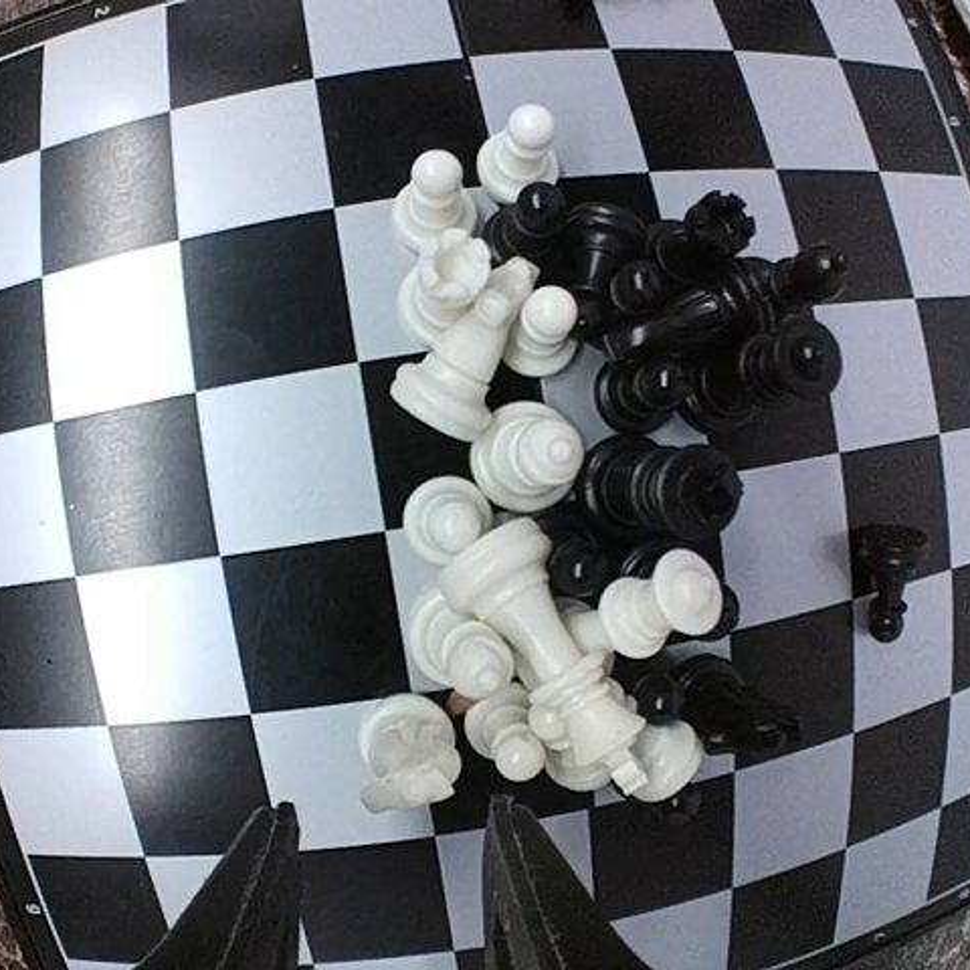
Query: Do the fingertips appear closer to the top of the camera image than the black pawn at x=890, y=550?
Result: no
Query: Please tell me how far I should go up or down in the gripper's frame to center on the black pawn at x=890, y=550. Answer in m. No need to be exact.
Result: 0.03m up
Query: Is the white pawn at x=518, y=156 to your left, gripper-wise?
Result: no
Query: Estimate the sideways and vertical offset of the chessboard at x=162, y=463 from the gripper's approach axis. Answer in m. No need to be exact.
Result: 0.04m left / 0.04m up
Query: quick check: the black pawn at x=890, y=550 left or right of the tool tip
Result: right
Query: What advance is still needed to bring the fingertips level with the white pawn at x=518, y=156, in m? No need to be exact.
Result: around 0.06m
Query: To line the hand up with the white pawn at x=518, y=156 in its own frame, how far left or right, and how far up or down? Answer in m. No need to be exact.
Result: 0.02m right / 0.09m up
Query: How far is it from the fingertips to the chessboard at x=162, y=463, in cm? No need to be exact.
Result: around 8cm
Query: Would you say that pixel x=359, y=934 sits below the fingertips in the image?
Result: yes
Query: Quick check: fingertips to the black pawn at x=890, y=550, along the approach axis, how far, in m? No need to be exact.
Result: around 0.03m
